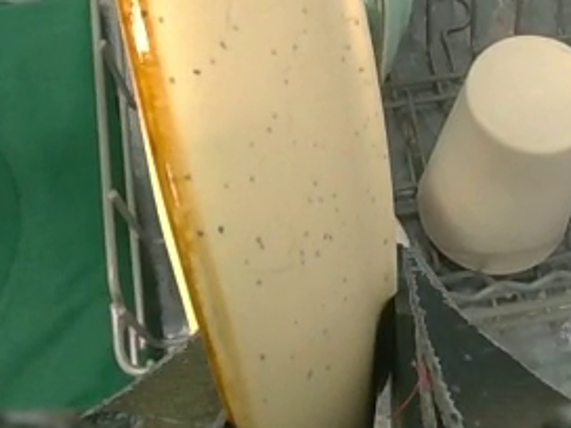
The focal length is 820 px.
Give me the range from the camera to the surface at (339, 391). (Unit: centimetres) About 9.8cm from the camera.
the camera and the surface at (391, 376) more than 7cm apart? Yes
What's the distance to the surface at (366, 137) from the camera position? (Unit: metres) 0.106m.
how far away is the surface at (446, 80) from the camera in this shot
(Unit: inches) The camera is 20.0in from the surface at (446, 80).
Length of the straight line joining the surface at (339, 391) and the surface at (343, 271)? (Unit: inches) The distance is about 0.6in.
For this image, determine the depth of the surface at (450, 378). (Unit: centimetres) Roughly 8.8cm.
